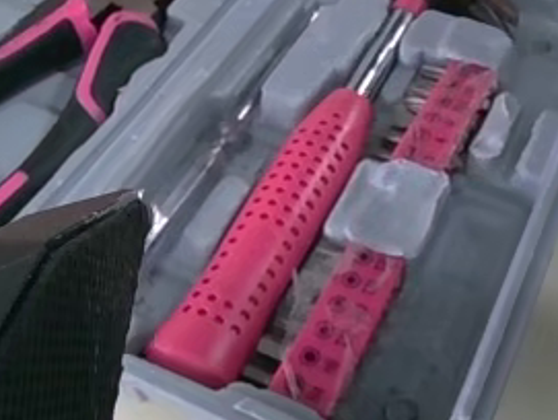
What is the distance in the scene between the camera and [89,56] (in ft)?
0.875

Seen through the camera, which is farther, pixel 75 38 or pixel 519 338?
pixel 75 38

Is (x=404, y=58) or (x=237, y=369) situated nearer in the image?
(x=237, y=369)

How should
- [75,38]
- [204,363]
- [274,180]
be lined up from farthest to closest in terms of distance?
[75,38] > [274,180] > [204,363]

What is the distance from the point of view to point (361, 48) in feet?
0.879

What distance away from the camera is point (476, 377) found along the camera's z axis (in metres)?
0.190

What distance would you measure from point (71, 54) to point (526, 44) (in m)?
0.156

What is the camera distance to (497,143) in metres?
0.242

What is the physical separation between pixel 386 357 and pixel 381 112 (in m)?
0.085

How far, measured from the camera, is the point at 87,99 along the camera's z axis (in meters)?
0.249

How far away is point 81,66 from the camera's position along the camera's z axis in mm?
268

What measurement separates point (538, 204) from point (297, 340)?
0.080 metres

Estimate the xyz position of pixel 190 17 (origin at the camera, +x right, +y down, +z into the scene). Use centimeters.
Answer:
(-2.9, -6.5, 27.2)

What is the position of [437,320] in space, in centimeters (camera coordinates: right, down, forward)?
(4.3, 3.0, 21.7)

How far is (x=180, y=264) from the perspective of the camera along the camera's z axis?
223mm

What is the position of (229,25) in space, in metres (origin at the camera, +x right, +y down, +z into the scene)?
(-0.016, -0.061, 0.265)

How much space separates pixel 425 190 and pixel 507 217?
2.7cm

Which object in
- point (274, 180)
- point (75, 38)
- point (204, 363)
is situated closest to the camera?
point (204, 363)

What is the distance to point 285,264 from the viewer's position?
0.713ft

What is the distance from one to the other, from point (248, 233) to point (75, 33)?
3.85 inches

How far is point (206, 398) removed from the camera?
189mm

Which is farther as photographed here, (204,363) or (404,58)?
(404,58)

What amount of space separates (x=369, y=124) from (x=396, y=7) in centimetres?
5.6
